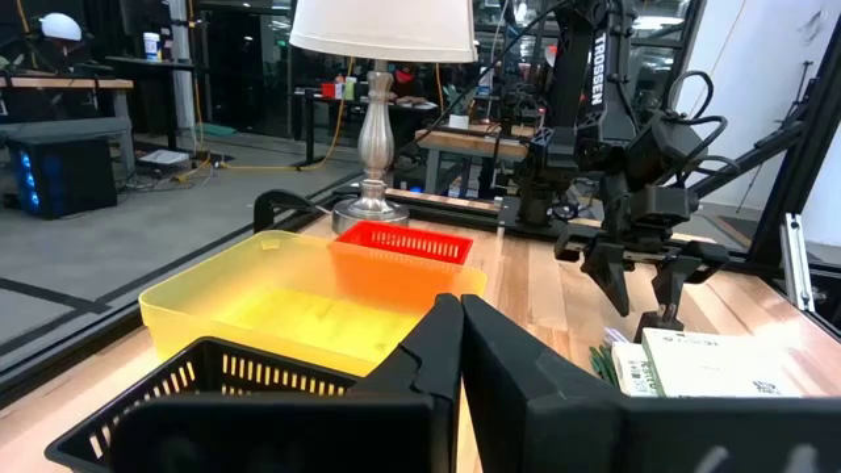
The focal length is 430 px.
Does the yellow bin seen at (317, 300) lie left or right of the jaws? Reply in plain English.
The yellow bin seen at (317, 300) lies to the gripper's left.
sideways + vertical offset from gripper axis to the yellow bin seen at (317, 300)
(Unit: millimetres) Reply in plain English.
The sideways and vertical offset from the gripper's axis to the yellow bin seen at (317, 300) is 130 millimeters left and 169 millimeters down.
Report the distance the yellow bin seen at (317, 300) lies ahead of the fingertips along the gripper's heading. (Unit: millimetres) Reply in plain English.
Only counting the approach direction, the yellow bin seen at (317, 300) is forward of the fingertip plane by 328 millimeters.
